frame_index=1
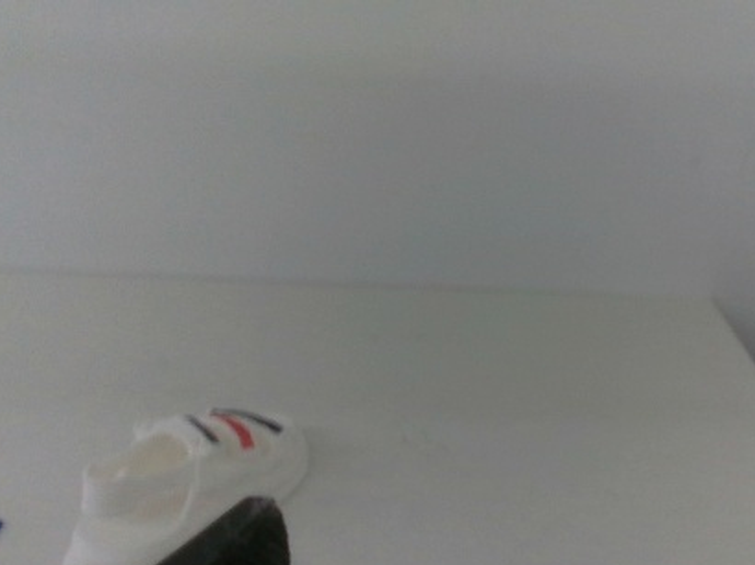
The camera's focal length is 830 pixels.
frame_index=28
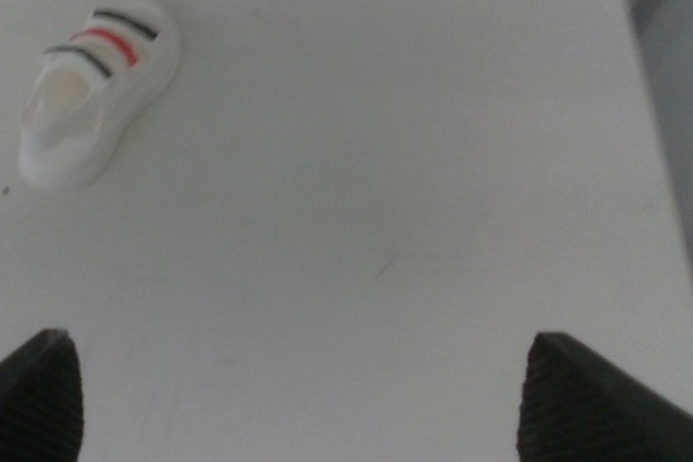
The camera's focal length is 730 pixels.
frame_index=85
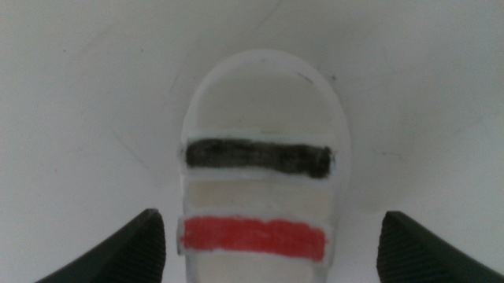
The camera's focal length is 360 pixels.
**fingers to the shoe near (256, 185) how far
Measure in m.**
Estimated at 0.025 m.

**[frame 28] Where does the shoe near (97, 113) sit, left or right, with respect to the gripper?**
Left, no doubt.

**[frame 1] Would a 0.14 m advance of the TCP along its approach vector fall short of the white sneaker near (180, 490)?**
yes

